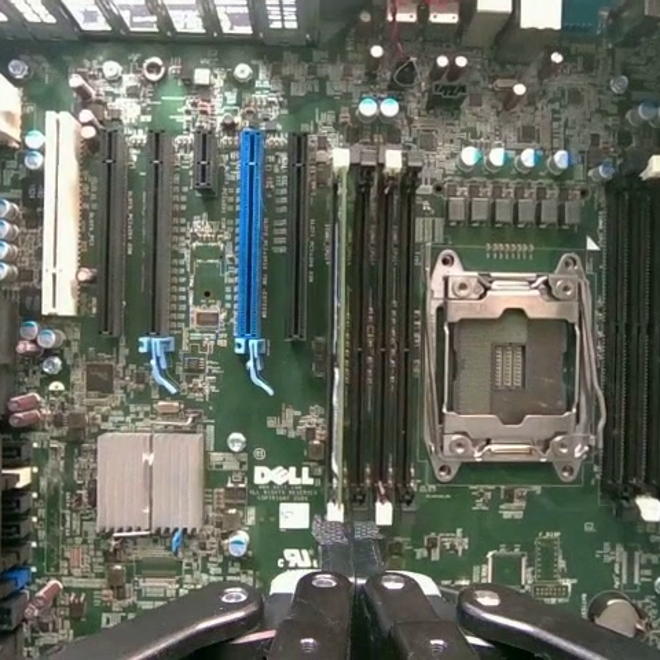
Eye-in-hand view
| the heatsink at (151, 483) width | 4.4 centimeters |
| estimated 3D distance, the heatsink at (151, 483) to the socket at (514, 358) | 16.9 centimeters |
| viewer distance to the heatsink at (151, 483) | 23.4 centimeters |
